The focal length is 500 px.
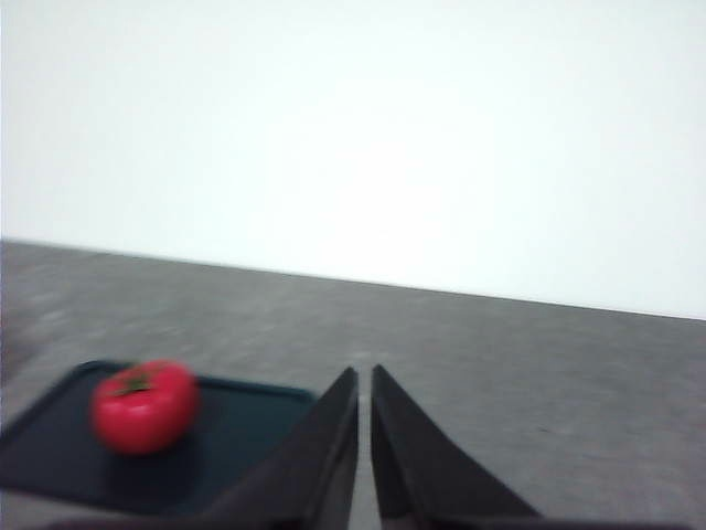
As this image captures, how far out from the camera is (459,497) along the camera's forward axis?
0.070 metres

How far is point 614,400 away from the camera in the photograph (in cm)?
54.1

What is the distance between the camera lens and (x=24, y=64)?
713 millimetres

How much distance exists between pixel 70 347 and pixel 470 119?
1.836 feet

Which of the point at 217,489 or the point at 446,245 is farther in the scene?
the point at 446,245

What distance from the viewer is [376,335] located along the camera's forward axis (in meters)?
0.632

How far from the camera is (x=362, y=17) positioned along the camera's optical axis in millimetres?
623

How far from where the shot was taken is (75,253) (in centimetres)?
79.7

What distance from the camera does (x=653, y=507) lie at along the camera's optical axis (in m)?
0.413

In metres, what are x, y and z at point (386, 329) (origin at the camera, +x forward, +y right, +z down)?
(0.644, 0.032, 0.086)

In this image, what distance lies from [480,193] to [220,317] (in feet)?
1.276

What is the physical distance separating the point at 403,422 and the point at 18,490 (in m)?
0.438

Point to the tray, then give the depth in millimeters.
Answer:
[255,426], 469 millimeters

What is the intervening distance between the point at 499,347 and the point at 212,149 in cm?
48.2

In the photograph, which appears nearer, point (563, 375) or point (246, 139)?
point (563, 375)

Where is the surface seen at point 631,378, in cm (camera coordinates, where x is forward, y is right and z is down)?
(57.9, 31.2, 13.3)

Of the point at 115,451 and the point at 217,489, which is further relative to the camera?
the point at 115,451

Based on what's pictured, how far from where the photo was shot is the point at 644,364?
0.605 metres
